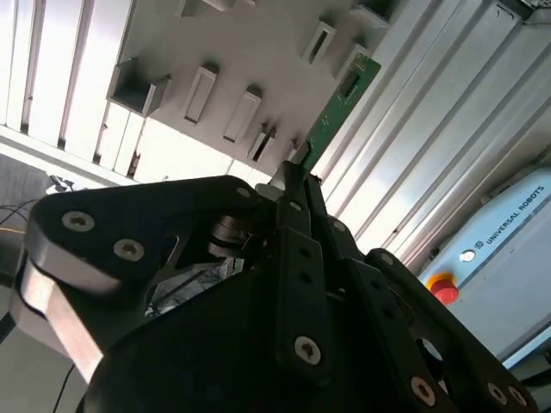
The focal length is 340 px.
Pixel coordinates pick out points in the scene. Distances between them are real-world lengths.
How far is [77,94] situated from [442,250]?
438 millimetres

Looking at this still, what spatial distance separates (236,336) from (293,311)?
0.51 inches

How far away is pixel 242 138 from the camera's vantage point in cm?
35.7

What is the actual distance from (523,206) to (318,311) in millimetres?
380

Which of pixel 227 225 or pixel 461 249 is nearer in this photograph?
pixel 227 225

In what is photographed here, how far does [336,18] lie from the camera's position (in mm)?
302

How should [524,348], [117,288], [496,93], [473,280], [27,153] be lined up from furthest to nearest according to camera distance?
[524,348], [473,280], [27,153], [496,93], [117,288]

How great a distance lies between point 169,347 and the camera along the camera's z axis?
0.06 meters

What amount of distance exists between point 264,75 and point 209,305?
0.29 meters

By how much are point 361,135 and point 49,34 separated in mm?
321

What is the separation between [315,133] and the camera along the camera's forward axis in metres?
0.17

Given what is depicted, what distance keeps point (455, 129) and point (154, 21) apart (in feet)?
1.04

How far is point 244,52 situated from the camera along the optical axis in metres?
0.32

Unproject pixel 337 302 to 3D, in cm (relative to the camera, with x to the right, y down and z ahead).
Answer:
(1.8, 2.7, 9.5)

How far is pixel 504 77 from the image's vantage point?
1.079 ft

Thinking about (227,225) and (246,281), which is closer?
(246,281)

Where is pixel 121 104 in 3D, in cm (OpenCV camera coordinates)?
(-13.8, -9.0, 30.6)

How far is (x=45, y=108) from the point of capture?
357 millimetres

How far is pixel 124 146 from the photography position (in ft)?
1.24

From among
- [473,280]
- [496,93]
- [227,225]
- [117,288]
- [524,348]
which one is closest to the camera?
[117,288]

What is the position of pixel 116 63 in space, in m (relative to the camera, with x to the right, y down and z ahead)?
(-0.154, -0.138, 0.331)

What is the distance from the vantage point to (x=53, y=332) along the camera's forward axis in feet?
0.26

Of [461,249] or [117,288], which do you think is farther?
[461,249]
